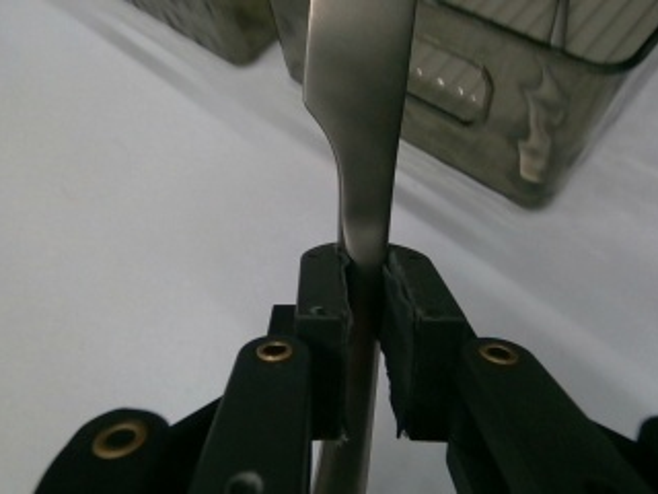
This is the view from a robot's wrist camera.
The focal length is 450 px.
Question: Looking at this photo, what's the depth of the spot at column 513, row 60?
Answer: approx. 0.135 meters

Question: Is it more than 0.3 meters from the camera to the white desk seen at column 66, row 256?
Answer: no

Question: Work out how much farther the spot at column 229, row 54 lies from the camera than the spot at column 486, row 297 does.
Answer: approx. 0.076 meters

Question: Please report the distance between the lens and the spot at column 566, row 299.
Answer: approx. 0.162 meters

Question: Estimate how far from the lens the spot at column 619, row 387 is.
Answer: approx. 0.147 meters

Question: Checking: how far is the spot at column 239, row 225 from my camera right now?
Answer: approx. 0.201 meters

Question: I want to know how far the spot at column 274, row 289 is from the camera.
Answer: approx. 0.185 meters

